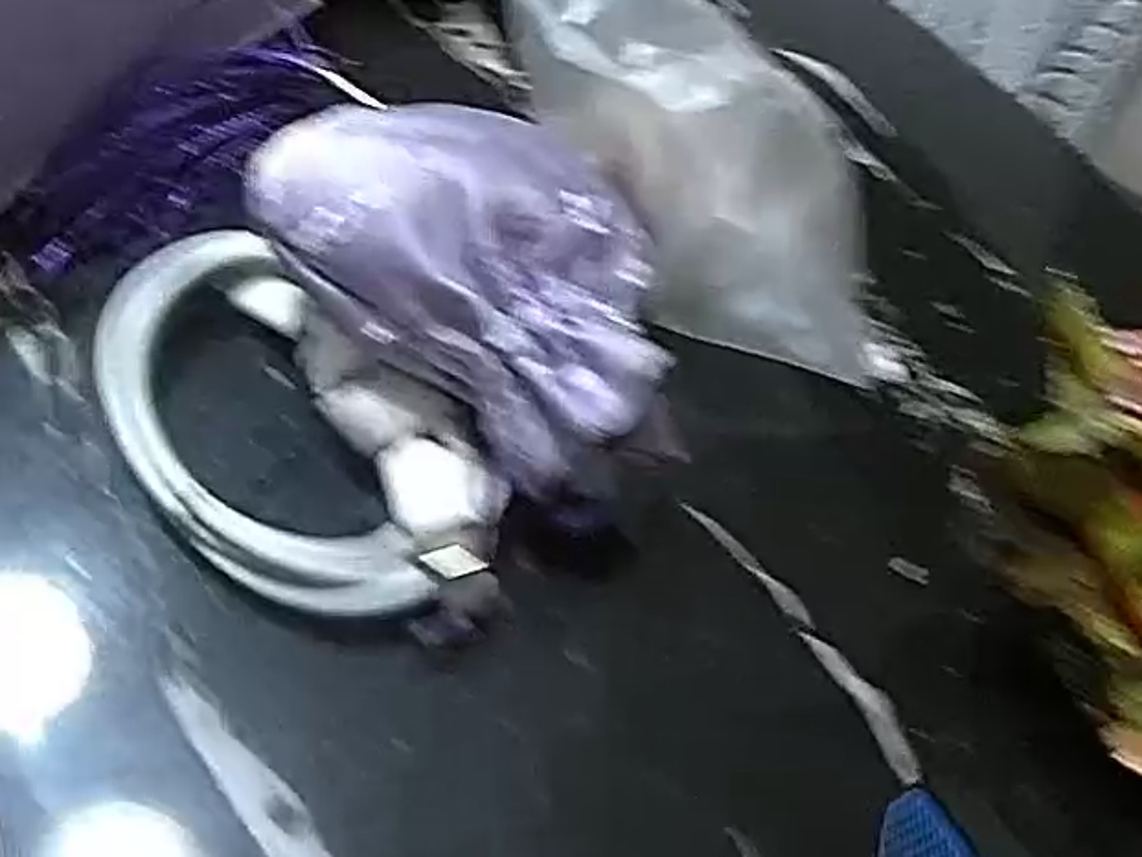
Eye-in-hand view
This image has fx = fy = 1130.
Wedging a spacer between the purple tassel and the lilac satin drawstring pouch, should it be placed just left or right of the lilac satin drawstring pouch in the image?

left

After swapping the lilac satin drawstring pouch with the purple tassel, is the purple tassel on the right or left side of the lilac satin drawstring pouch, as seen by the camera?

right

